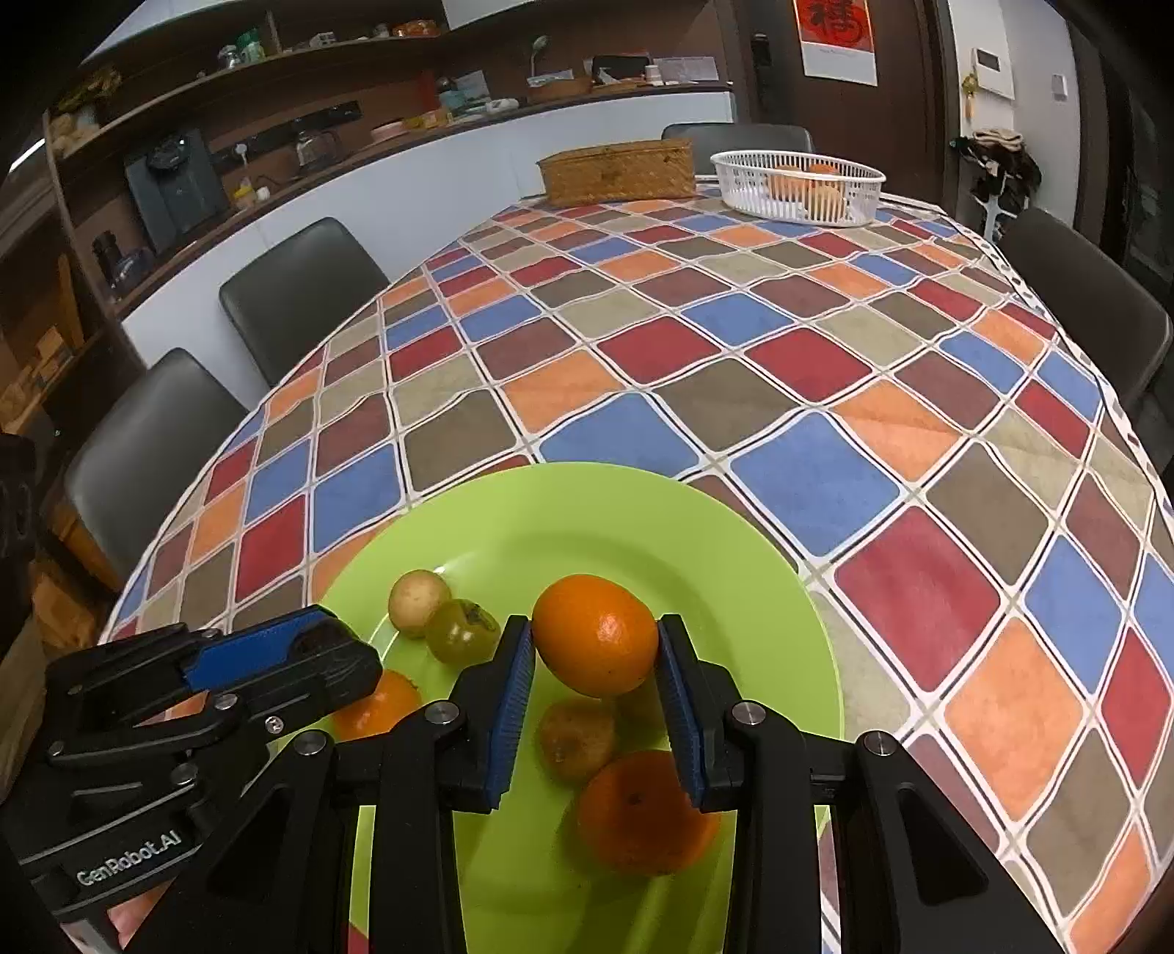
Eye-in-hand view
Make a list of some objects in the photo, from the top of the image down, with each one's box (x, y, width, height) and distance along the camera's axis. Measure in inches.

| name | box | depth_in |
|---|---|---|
| gray chair | [662, 123, 152, 52] | 29.8 |
| brown wicker basket | [538, 139, 157, 68] | 22.4 |
| white plastic basket | [711, 150, 175, 77] | 16.8 |
| gray chair | [219, 218, 171, 168] | 28.9 |
| green plate | [323, 463, 520, 491] | 4.4 |

